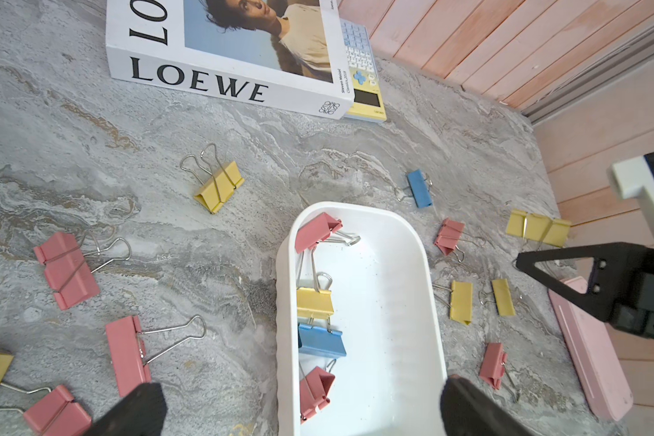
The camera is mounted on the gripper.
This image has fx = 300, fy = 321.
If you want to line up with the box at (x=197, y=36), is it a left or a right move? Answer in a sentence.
To bring the tool in line with the box at (x=197, y=36), nudge it left.
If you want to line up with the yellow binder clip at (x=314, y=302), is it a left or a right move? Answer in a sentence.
To bring the tool in line with the yellow binder clip at (x=314, y=302), nudge it right.
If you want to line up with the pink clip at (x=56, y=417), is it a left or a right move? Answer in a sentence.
To bring the tool in line with the pink clip at (x=56, y=417), nudge it left.
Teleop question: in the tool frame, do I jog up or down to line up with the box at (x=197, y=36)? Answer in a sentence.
To aim directly at the box at (x=197, y=36), the end effector must shift, in its own frame, up.
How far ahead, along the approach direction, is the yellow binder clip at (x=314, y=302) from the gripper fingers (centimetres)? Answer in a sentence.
Along the tool axis, the yellow binder clip at (x=314, y=302) sits beyond the tool tip by 16.7cm.
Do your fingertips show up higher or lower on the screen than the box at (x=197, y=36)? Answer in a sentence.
In the image, the fingertips appear lower than the box at (x=197, y=36).
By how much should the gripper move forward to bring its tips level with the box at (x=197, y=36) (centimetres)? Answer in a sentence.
Projected onto the approach axis, the distance from the fingertips to the box at (x=197, y=36) comes to 28.4cm.
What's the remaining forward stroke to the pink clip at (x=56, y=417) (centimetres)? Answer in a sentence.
In the pointing direction, the distance still to close between the jaws and the pink clip at (x=56, y=417) is 6.1cm.
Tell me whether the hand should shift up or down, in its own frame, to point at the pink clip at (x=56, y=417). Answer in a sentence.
For pointing at the pink clip at (x=56, y=417), the required vertical shift in the gripper's own frame is down.
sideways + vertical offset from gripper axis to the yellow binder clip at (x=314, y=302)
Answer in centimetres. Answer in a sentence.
To line the gripper up with the yellow binder clip at (x=314, y=302) in its own frame, it should move 1.2cm right and 11.0cm down.
